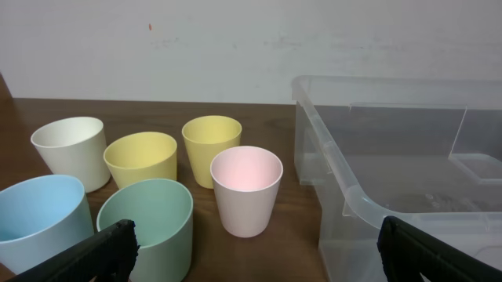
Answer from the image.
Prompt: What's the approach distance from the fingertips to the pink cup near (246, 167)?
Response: 19.0 centimetres

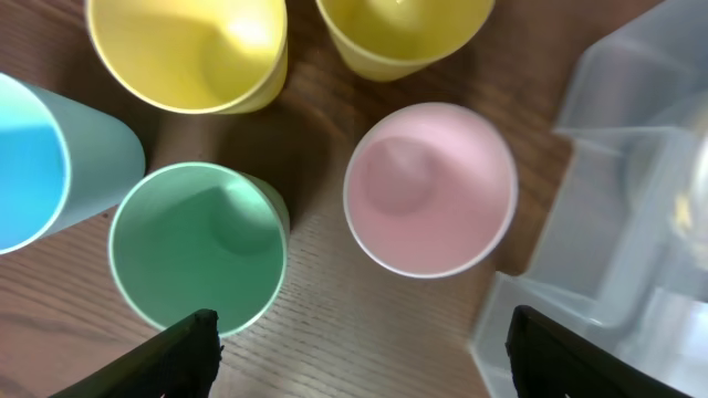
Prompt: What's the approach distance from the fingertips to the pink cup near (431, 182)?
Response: 15.1 centimetres

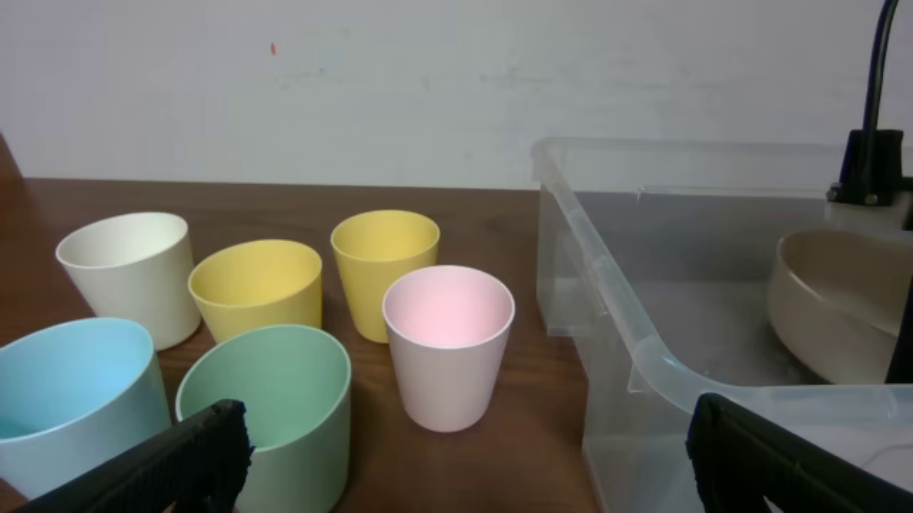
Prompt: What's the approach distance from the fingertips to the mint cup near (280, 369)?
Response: 12.9 centimetres

